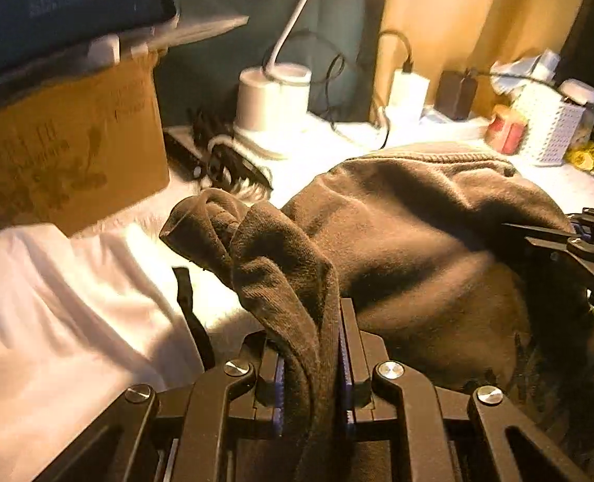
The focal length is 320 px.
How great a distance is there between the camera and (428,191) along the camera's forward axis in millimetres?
152

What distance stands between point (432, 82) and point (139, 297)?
0.433 meters

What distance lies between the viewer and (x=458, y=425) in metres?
0.060

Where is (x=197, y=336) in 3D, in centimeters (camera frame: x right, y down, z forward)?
(-6.0, 5.8, 18.2)

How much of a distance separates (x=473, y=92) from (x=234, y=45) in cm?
32.1

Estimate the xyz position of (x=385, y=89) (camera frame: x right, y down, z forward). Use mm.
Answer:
(114, -198, 374)

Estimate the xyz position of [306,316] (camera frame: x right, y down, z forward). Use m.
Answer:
(0.003, 0.023, 0.097)

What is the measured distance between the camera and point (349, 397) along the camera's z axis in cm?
7.1

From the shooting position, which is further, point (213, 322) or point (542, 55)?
point (542, 55)

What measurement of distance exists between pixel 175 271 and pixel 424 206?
16.5cm

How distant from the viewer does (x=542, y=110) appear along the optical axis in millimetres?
334

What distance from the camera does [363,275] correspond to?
0.131 m

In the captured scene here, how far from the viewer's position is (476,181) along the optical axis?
0.154 meters

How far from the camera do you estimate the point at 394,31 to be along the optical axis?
12.48 inches

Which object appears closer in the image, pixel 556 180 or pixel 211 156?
pixel 211 156

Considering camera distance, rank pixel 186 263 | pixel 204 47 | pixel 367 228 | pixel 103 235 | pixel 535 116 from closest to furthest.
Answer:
pixel 367 228
pixel 103 235
pixel 186 263
pixel 204 47
pixel 535 116

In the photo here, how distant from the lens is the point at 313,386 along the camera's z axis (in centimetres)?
8.4

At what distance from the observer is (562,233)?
126mm

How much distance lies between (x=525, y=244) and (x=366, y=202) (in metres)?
0.089

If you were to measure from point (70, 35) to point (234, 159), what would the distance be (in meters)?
0.185

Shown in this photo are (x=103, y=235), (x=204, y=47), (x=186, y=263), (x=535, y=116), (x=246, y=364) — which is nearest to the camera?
(x=246, y=364)

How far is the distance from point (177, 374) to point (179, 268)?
8.4 centimetres
